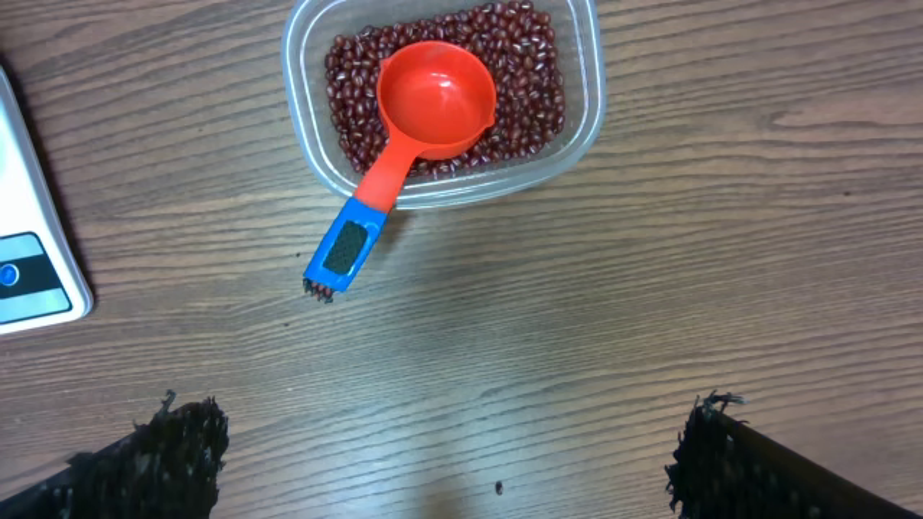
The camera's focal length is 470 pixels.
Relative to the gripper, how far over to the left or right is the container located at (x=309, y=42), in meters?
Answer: left: 0.077 meters
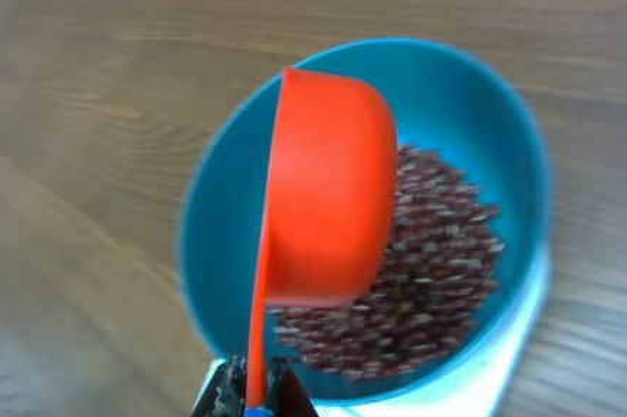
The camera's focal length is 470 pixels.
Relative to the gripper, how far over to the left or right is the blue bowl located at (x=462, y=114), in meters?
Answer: right: 0.092 meters
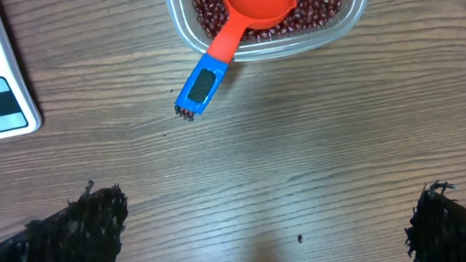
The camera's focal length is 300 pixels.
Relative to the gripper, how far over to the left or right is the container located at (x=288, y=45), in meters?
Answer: right: 0.012 meters
